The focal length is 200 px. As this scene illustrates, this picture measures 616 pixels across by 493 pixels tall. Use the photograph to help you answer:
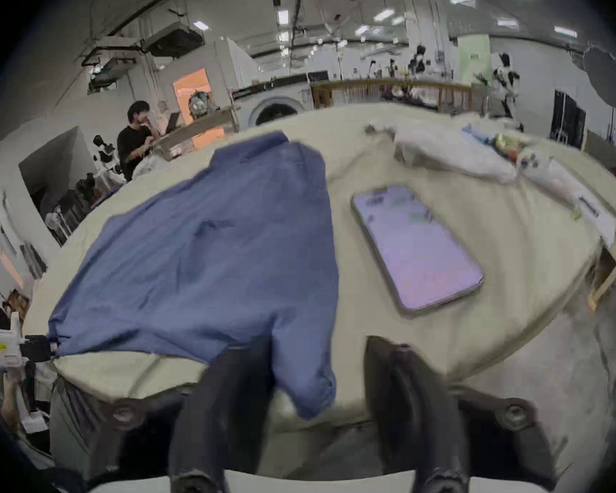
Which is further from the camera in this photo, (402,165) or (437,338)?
(402,165)

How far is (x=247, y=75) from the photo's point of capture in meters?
5.15

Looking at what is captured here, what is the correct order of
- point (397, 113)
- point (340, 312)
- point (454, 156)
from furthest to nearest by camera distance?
point (397, 113) → point (454, 156) → point (340, 312)

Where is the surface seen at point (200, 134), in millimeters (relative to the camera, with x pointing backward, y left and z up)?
(-1494, 966, 988)

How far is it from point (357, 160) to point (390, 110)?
1.999 ft

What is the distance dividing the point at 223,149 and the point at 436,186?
0.43 metres

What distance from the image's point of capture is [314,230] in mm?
203

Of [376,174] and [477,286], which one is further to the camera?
[376,174]

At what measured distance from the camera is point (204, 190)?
14.27 inches

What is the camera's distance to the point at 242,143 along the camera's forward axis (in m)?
0.42

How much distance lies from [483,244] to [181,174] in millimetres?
723

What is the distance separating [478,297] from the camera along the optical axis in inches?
4.41

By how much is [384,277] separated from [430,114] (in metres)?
0.78

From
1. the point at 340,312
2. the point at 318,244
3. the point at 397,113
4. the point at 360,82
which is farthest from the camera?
the point at 360,82

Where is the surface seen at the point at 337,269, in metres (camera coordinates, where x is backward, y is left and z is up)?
(-0.168, -0.025, -0.019)

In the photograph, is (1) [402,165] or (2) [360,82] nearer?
(1) [402,165]

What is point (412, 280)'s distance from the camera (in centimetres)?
13.3

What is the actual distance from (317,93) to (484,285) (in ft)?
5.51

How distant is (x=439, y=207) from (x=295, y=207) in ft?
0.53

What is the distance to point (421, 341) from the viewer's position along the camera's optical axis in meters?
0.11

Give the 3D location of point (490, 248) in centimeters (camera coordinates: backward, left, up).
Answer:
(-13.2, -15.9, -0.1)

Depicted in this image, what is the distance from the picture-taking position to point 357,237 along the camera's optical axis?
0.19 metres

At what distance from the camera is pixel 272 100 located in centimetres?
125.6
